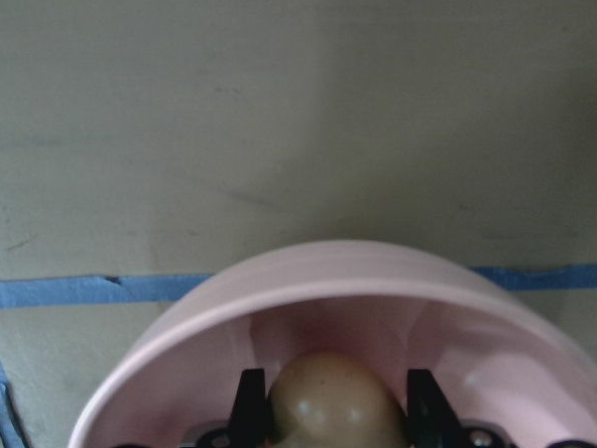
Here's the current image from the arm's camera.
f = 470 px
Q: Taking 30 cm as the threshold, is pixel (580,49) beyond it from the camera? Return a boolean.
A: False
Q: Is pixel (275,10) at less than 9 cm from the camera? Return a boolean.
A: False
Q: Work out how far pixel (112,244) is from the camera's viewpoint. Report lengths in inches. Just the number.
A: 5.5
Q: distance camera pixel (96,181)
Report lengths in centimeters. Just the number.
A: 13.2
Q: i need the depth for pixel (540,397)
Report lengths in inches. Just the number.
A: 5.2
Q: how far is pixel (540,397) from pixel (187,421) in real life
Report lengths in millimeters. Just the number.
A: 108
